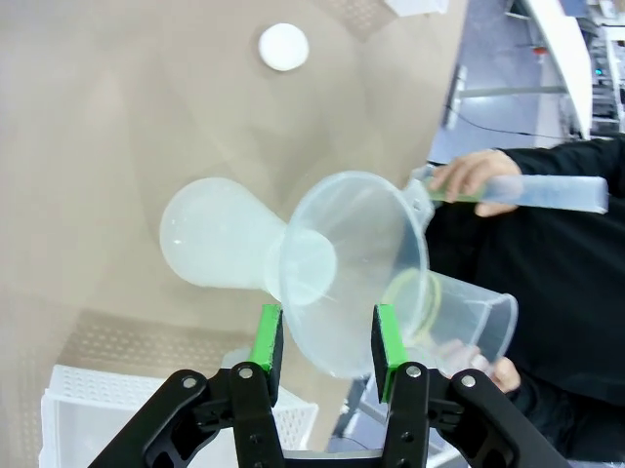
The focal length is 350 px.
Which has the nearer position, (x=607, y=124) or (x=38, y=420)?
(x=38, y=420)

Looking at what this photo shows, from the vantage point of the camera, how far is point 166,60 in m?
0.278

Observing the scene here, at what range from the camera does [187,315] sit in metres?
0.334

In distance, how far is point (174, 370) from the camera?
331 millimetres

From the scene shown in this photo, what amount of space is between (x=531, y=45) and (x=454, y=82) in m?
1.831

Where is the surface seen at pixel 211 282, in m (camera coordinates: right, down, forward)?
(-0.103, 0.041, 0.339)

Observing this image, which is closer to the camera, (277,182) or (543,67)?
(277,182)

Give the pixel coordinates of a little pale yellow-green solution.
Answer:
(409, 297)

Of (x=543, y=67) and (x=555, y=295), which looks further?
(x=543, y=67)

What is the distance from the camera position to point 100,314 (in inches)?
10.99

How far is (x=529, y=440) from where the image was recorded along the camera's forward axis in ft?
0.225

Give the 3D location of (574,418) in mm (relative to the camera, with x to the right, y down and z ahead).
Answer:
(383, 263, 367)

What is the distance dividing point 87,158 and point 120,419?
0.869 ft

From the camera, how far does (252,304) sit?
377mm

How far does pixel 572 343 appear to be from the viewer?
364 mm

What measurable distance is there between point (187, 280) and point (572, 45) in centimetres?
179.4

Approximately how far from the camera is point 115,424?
11.60 inches

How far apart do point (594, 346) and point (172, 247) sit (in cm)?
51.7
